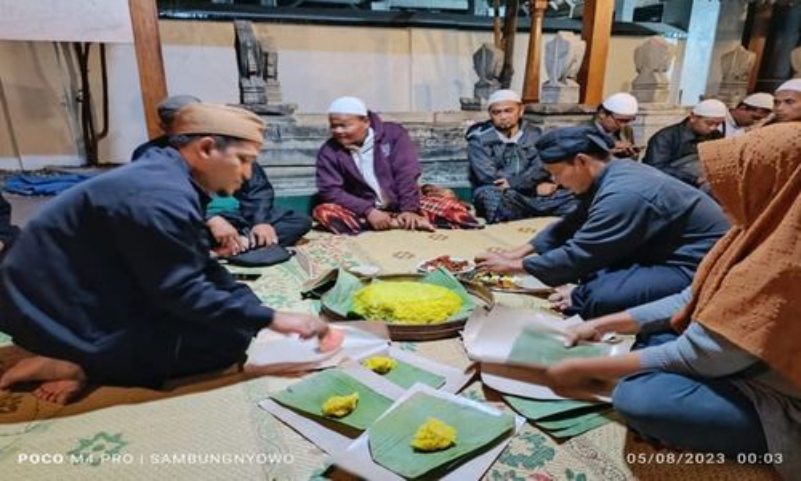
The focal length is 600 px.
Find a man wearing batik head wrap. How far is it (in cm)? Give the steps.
Position in the image: (615, 228)
Edges: (484, 254), (721, 234)
Size in pixels = √((721 − 484)² + (254 − 234)²) = 238 px
Real size ≈ 68.7 cm
Depth = focal length × real size / size in pixels = 600 × 68.7 / 238 = 173.2 cm
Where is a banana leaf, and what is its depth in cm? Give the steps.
Position in the image: (354, 284)
Edges: (322, 297), (466, 291)
Size in pixels = √((466 − 322)² + (297 − 291)²) = 144 px
Real size ≈ 48.4 cm
Depth = focal length × real size / size in pixels = 600 × 48.4 / 144 = 201.7 cm
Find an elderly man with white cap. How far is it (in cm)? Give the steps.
Position in the image: (375, 178)
Edges: (329, 127), (473, 226)
Size in pixels = √((473 − 329)² + (226 − 127)²) = 175 px
Real size ≈ 87.5 cm
Depth = focal length × real size / size in pixels = 600 × 87.5 / 175 = 300.0 cm
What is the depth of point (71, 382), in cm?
153.6
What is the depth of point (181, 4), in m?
4.250
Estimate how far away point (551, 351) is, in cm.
160.8
